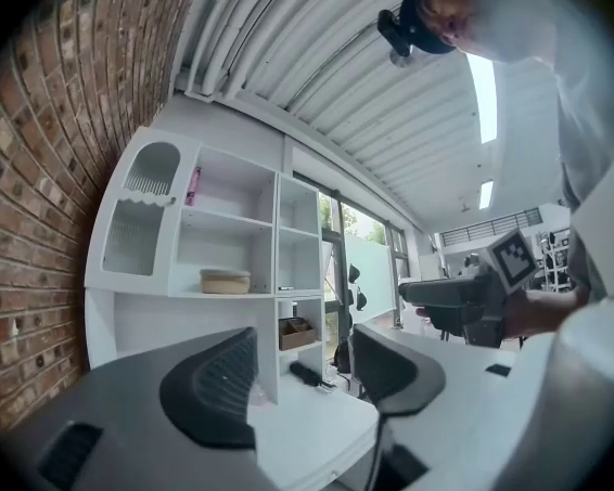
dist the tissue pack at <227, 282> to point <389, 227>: 3.577 meters.
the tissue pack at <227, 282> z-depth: 0.596 meters.
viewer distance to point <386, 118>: 1.377 meters.
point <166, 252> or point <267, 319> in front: Point <166, 252>.
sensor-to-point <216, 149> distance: 0.626 meters.
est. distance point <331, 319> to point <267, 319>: 1.276 meters.
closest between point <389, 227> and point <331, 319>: Point <331, 319>.
